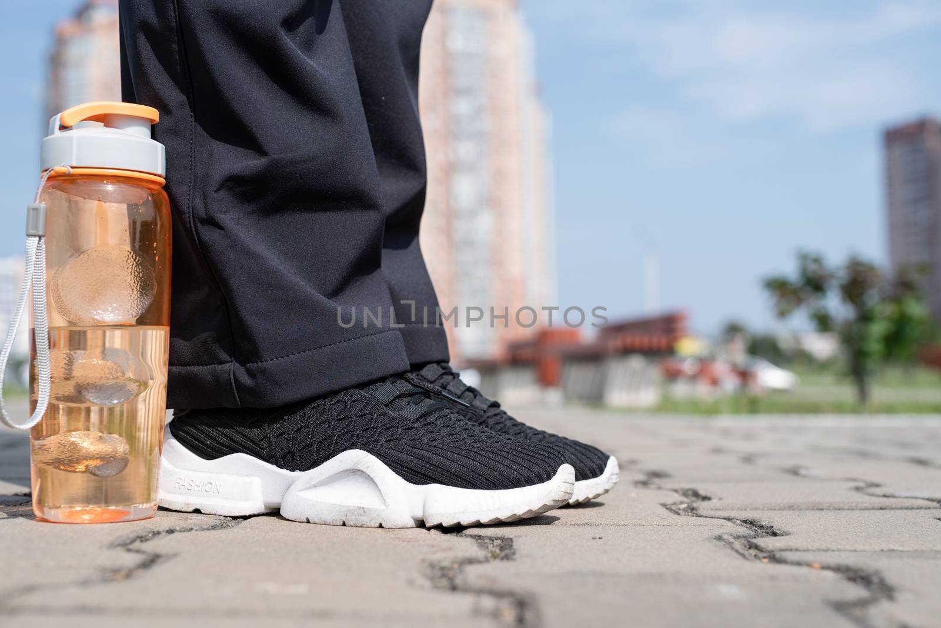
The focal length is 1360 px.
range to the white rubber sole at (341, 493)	894 millimetres
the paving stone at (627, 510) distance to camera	982 millimetres
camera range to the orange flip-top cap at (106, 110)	881 millimetres
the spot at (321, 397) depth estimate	926 millimetres
